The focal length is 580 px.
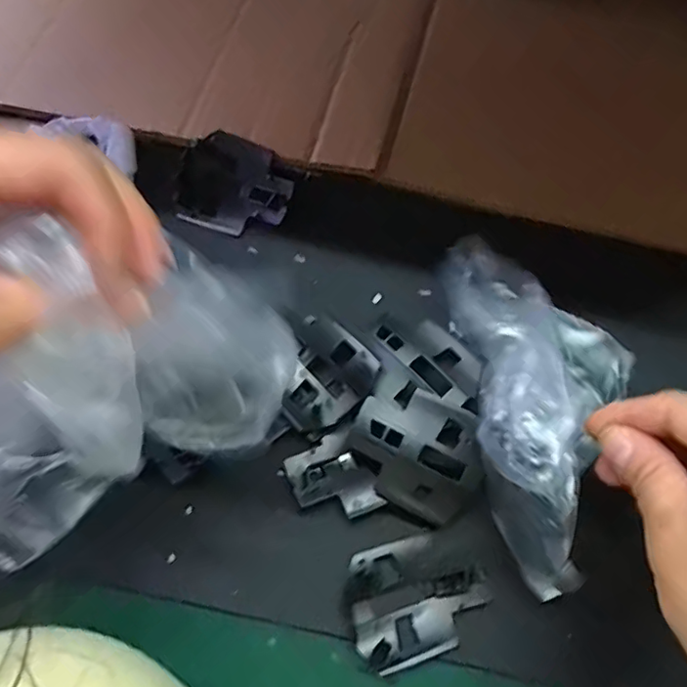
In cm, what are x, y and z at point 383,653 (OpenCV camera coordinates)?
(1.8, 13.8, 26.7)

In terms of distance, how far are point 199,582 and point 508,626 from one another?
5.91 inches

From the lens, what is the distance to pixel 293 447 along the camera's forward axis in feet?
0.972

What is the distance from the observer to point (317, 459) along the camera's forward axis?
295 millimetres

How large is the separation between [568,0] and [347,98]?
0.162 meters

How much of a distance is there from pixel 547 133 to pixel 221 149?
0.738 feet

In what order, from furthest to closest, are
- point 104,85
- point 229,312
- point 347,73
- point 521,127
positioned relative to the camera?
point 104,85, point 521,127, point 347,73, point 229,312

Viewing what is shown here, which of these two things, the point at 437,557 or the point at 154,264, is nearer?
the point at 154,264

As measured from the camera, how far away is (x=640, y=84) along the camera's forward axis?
1.241 ft

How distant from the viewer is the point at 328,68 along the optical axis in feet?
1.162

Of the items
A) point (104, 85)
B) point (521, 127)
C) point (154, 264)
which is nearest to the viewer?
point (154, 264)

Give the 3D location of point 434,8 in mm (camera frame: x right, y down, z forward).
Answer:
(59, -219, 366)

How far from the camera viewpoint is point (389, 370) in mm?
290

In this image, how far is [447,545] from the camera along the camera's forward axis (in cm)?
28.2

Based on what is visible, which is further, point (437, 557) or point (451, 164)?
point (451, 164)

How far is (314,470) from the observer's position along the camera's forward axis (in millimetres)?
292

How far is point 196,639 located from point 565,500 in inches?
7.37

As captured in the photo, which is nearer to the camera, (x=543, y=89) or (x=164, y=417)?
(x=164, y=417)

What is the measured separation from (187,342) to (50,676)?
0.364 feet

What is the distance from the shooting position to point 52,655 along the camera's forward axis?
20.2cm

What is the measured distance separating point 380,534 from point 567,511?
0.102 meters

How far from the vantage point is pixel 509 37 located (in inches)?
14.21

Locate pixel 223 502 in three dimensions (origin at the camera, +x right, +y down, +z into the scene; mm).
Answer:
(-59, 79, 299)
